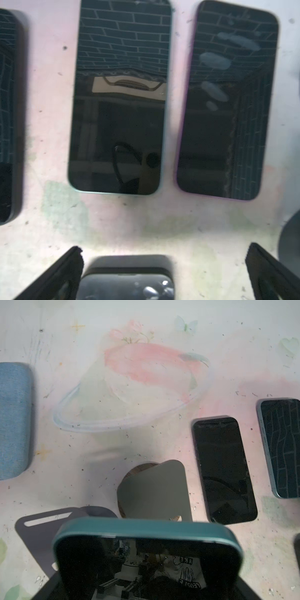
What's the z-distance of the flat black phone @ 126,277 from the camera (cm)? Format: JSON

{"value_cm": 12.2}

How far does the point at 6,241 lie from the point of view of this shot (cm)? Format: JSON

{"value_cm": 13.3}

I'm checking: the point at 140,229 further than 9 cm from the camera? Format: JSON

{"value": true}

